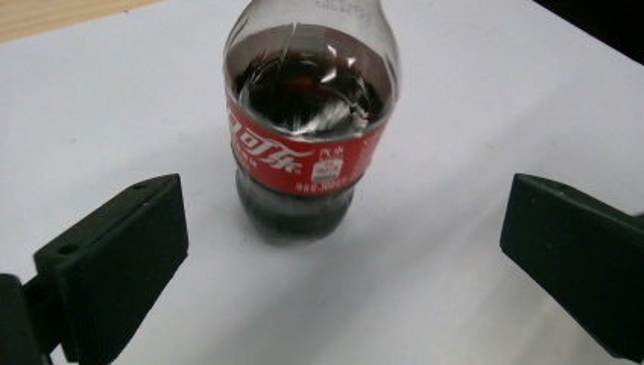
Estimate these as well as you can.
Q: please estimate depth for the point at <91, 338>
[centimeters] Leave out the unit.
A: 6.0
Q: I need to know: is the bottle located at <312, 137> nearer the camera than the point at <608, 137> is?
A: yes
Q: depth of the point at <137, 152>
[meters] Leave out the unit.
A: 0.197
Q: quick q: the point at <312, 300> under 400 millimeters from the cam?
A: yes
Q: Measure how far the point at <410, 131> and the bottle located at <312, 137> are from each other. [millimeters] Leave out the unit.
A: 156
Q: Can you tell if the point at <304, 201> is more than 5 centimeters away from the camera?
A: yes
